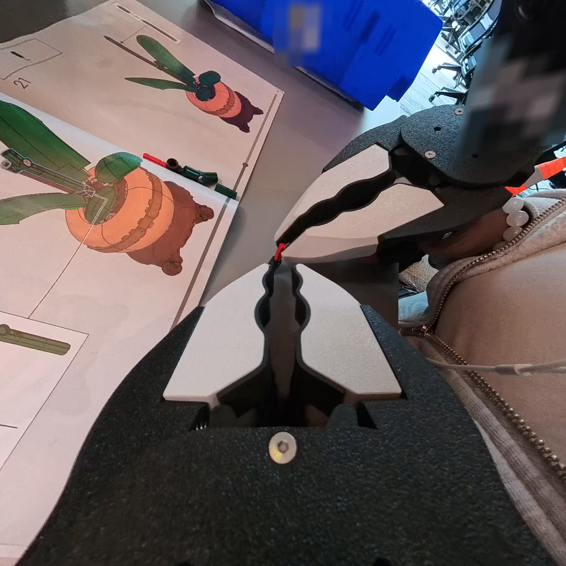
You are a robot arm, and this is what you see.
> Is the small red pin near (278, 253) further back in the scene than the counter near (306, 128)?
No.
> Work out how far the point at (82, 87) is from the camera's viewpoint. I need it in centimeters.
17.0 centimeters.
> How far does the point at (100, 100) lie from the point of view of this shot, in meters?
0.172 meters.
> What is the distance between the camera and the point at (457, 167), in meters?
0.132 meters.
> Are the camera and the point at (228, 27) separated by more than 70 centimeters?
No.
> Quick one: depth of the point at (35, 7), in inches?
7.2 inches.
